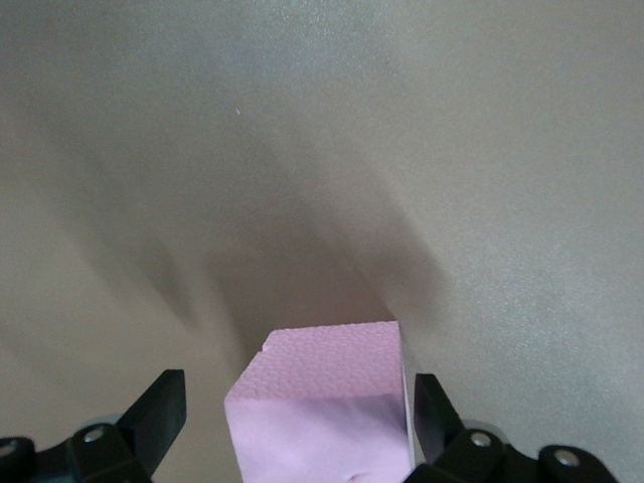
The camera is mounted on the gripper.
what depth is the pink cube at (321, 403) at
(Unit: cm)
12
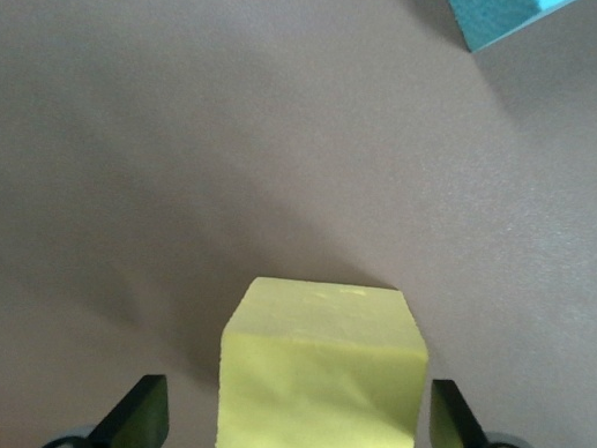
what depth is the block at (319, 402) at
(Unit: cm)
13
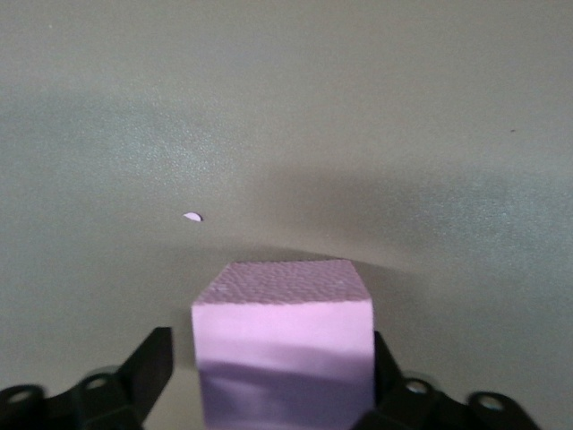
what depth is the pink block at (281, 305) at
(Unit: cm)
11
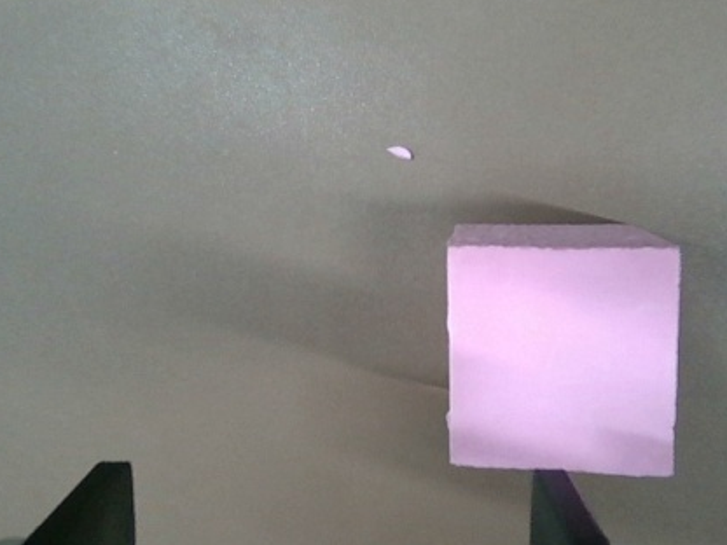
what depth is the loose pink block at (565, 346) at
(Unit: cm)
18
